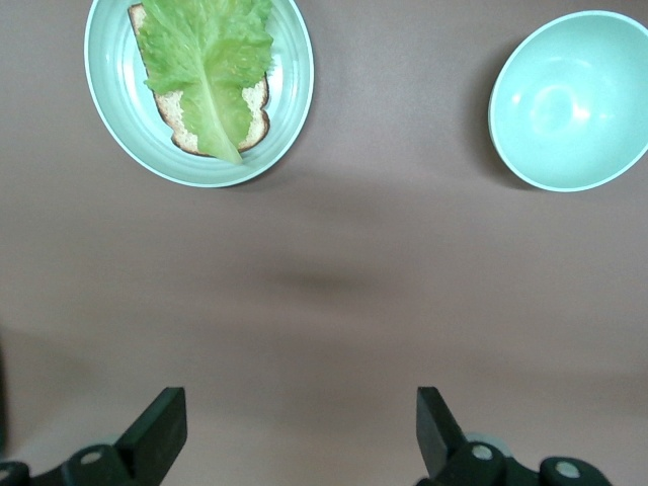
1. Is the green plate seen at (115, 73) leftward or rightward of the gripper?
left
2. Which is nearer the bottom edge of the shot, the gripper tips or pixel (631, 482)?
pixel (631, 482)
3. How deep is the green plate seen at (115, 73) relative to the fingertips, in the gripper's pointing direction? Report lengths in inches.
8.1
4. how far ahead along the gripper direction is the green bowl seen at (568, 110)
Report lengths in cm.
19.8
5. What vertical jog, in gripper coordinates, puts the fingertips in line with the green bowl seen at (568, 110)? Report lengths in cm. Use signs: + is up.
16.7
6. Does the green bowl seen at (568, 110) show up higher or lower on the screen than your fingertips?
higher
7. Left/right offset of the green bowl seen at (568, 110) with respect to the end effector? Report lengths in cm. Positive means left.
-22.5
